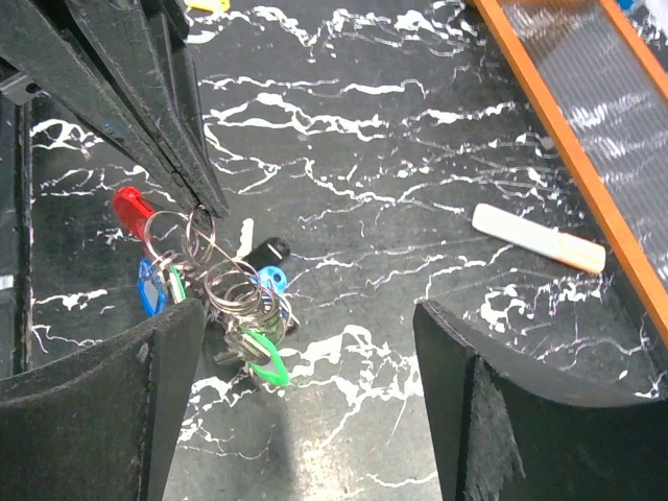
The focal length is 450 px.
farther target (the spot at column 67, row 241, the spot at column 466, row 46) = the spot at column 466, row 46
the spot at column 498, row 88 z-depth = 46.0 cm
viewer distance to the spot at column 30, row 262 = 29.5 cm
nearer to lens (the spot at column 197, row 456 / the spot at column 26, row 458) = the spot at column 26, row 458
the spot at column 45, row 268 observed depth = 29.5 cm
